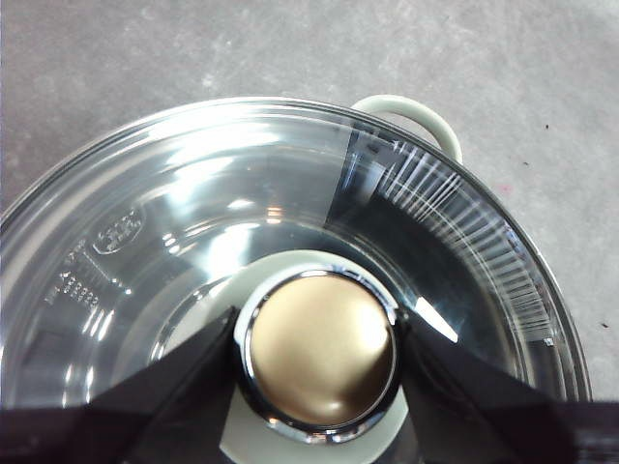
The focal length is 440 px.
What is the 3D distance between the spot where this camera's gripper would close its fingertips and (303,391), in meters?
0.033

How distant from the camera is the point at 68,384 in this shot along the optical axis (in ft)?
0.614

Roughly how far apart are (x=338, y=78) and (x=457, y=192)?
0.220m

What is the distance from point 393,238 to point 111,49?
0.284m

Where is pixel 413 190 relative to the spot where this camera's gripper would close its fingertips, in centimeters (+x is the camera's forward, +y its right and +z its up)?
(9.1, 4.9, 4.8)

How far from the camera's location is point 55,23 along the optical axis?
1.182 feet

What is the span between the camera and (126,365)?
219 mm

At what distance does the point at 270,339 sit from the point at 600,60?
51.4 cm

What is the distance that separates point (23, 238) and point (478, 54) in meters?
0.417

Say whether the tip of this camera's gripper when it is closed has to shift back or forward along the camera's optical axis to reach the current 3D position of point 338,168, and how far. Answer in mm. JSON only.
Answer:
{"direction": "forward", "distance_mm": 96}

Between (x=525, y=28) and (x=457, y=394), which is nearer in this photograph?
(x=457, y=394)

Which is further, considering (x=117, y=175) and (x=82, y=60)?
(x=82, y=60)

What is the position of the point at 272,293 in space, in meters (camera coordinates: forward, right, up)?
(0.112, -0.011, -0.016)

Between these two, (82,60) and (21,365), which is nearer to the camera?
(21,365)

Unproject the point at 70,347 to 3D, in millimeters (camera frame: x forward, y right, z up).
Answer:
(190, -106, -50)

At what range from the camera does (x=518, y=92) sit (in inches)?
16.74

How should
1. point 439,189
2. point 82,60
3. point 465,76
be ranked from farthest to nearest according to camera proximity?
point 465,76
point 82,60
point 439,189

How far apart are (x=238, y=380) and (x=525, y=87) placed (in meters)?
0.440

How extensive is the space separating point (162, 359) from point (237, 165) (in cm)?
14.7

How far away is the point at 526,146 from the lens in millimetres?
404

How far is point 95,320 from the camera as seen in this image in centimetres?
20.3

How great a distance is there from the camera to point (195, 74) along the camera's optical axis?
0.366 meters

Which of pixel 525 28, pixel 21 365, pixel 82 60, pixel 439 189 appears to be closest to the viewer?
pixel 21 365

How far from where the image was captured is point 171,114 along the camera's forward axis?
199mm

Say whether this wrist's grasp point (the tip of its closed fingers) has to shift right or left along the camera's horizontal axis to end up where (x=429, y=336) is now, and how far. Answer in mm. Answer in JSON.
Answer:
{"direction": "right", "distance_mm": 25}

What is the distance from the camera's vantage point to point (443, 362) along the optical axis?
0.083 meters

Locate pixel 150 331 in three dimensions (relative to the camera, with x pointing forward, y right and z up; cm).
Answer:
(23.3, -8.8, -5.2)
